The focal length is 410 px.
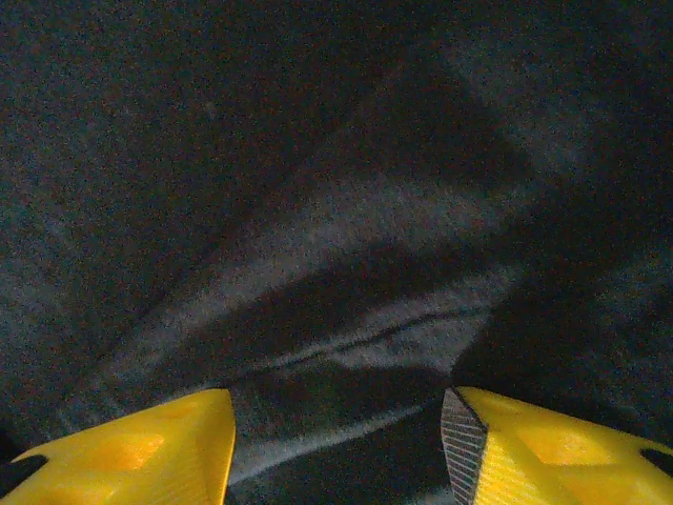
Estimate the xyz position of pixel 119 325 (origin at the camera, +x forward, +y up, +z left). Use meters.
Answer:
(0.143, -0.025, 0.074)

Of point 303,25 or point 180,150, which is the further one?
point 180,150

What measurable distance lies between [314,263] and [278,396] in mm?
50

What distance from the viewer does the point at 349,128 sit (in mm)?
83

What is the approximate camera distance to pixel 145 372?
0.481ft

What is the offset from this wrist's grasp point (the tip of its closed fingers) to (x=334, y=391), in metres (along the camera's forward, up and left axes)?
(0.021, -0.003, 0.001)

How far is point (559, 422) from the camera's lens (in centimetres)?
7.1

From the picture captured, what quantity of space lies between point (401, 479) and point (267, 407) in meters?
0.044

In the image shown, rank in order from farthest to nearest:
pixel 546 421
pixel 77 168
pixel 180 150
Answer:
1. pixel 77 168
2. pixel 180 150
3. pixel 546 421

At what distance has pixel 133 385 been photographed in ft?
0.515

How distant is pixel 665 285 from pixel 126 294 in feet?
0.467

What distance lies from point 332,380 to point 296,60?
0.262 ft

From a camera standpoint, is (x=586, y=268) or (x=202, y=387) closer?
(x=586, y=268)

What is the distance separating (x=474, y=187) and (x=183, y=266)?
84 millimetres

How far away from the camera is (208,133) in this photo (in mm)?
99

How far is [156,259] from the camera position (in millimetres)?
125

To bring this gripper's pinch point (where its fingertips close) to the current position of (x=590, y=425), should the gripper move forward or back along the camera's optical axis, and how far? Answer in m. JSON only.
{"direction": "back", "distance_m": 0.022}

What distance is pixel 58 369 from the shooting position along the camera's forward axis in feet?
0.583

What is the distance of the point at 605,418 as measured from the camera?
8.5 cm

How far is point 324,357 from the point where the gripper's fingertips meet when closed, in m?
0.020

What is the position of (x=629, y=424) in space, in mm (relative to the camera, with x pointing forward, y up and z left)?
(83, -35, -60)

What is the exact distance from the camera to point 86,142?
4.73 inches

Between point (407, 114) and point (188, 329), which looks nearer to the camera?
point (407, 114)

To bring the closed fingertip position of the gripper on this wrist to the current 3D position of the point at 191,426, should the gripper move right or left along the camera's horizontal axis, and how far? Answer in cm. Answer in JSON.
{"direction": "left", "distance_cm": 2.6}

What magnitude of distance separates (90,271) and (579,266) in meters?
0.142

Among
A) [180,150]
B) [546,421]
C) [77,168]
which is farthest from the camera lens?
[77,168]

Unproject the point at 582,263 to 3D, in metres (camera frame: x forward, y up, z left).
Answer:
(0.074, -0.002, -0.045)
